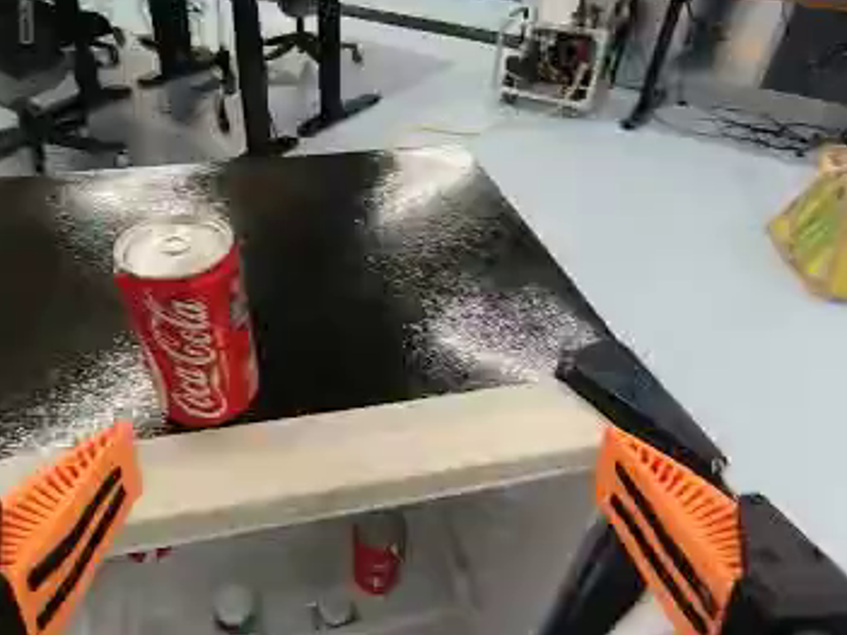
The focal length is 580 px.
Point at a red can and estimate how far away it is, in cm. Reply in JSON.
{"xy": [189, 324], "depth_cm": 26.9}
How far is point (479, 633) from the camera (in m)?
0.62
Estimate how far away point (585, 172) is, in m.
2.42
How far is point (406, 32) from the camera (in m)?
4.00
